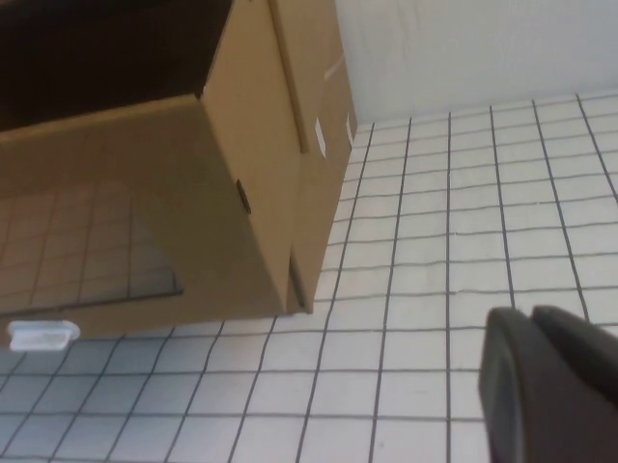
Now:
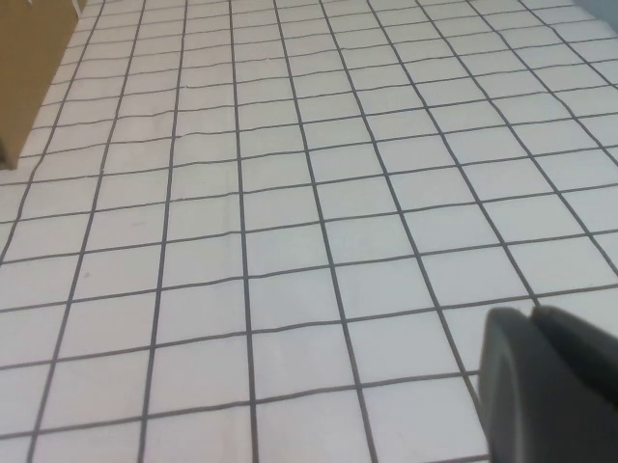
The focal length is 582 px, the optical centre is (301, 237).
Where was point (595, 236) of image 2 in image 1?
out of view
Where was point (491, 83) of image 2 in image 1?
out of view
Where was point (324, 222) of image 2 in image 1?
hidden
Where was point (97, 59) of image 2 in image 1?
[370, 196]
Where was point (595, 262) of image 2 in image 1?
out of view
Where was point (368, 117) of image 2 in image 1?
out of view
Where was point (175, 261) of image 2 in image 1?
[460, 444]
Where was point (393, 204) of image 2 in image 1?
out of view
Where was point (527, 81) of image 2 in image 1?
out of view
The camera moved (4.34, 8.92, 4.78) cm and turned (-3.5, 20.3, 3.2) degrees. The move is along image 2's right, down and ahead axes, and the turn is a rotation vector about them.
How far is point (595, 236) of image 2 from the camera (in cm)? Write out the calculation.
In image 1: out of view, so can't triangulate
Depth: about 32.1 cm
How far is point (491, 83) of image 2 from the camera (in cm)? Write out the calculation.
In image 1: out of view, so can't triangulate
Depth: about 45.7 cm
